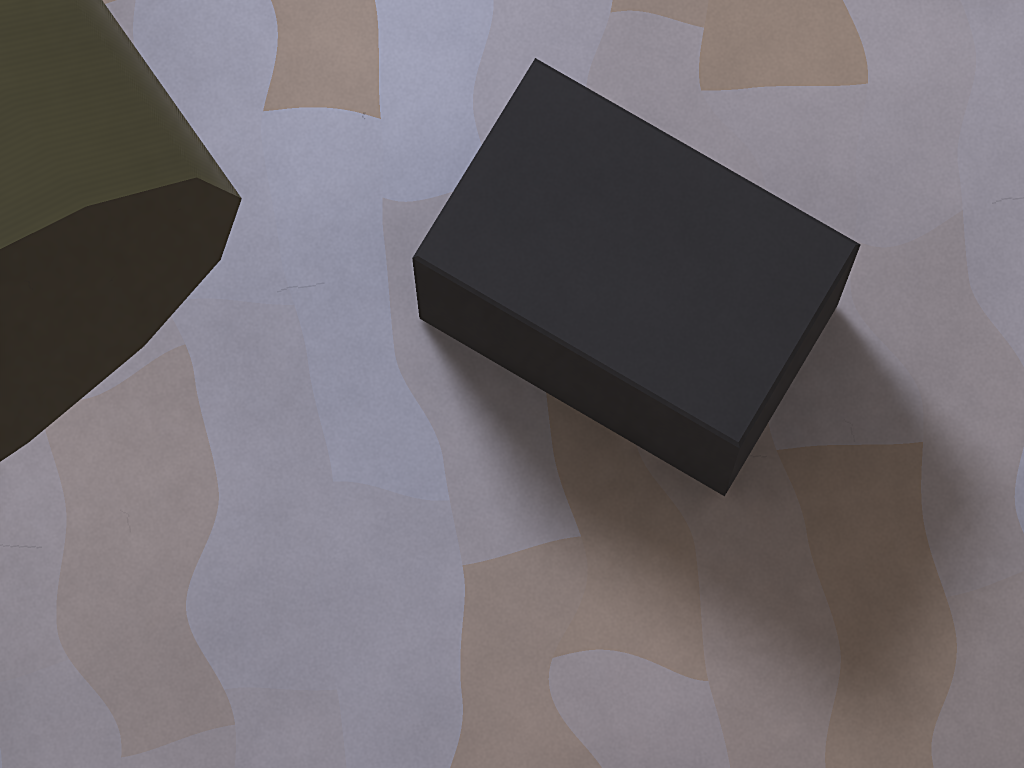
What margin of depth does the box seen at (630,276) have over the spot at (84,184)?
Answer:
15.4 inches
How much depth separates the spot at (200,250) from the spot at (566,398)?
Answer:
15.7 inches
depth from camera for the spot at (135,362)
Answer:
32.5 inches
